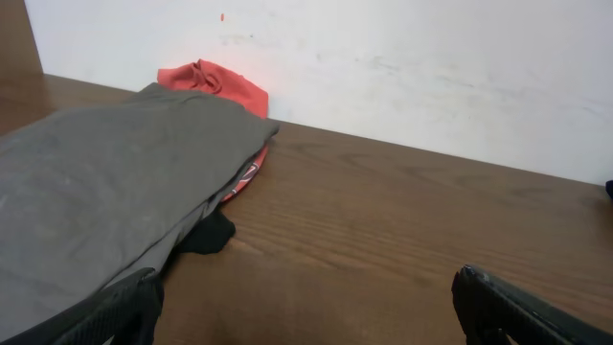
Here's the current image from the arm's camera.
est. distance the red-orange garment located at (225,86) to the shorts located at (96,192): 11.6 in
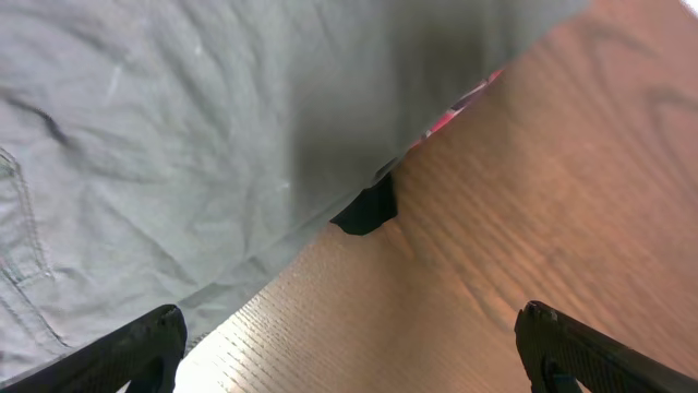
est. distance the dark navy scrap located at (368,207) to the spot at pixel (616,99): 9.8 in
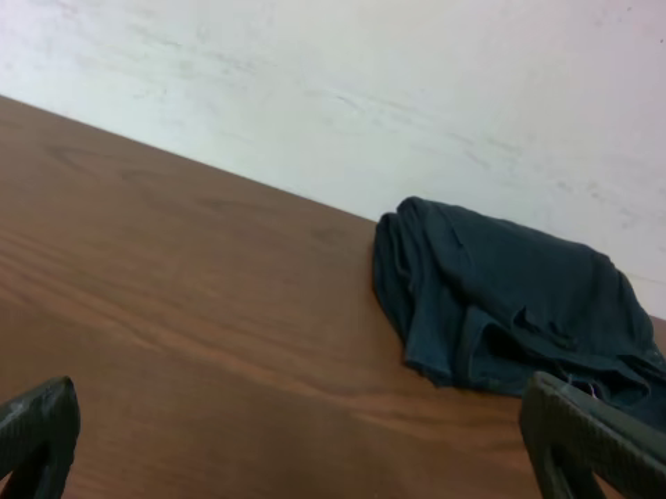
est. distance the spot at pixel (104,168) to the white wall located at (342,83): 11.9 in
